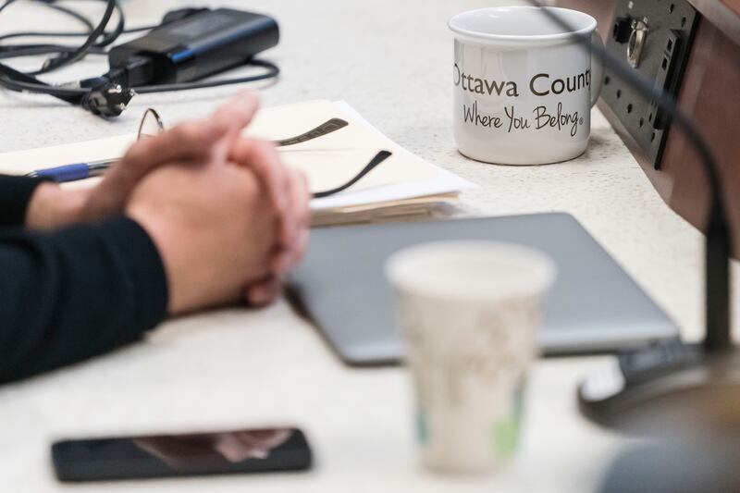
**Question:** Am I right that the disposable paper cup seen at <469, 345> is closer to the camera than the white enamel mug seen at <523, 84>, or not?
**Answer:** Yep.

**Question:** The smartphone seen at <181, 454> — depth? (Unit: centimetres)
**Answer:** About 77 centimetres.

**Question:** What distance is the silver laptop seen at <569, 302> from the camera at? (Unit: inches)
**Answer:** Maybe 35 inches.

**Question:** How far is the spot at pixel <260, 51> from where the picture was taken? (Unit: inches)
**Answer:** That's 57 inches.

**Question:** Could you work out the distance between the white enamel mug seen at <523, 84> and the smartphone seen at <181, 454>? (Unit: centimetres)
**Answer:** Looks like 44 centimetres.

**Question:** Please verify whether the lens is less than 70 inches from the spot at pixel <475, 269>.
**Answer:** Yep.

